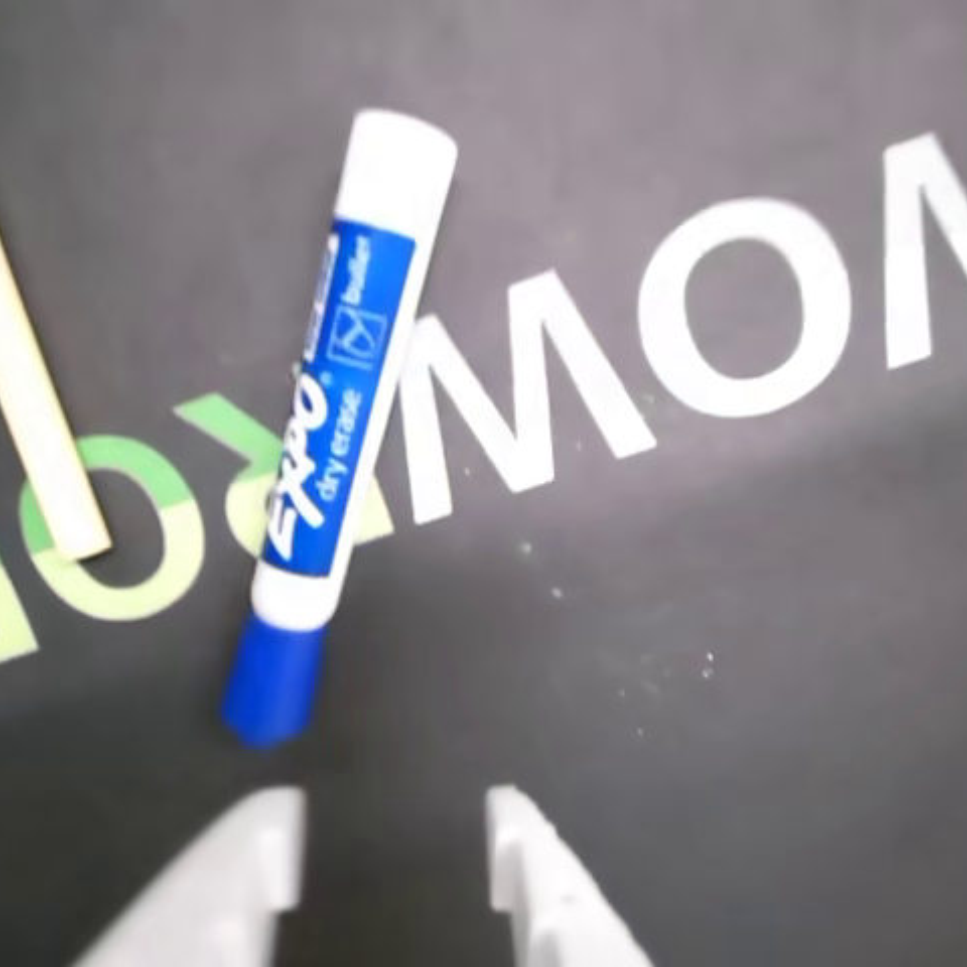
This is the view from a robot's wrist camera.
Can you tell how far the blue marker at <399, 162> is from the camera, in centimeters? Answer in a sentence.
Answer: From the lens, the blue marker at <399, 162> is about 12 cm away.
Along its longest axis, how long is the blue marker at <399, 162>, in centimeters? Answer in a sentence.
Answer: From one end to the other, the blue marker at <399, 162> is roughly 12 cm.
